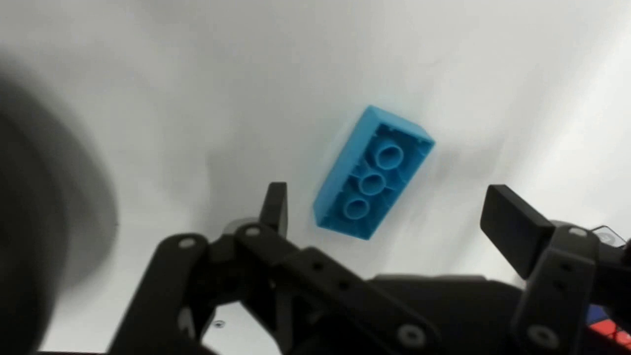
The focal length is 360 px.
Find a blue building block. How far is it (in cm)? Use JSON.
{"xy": [388, 146], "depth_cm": 18.1}
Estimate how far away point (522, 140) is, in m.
0.210
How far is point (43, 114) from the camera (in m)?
0.167
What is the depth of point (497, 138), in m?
0.207
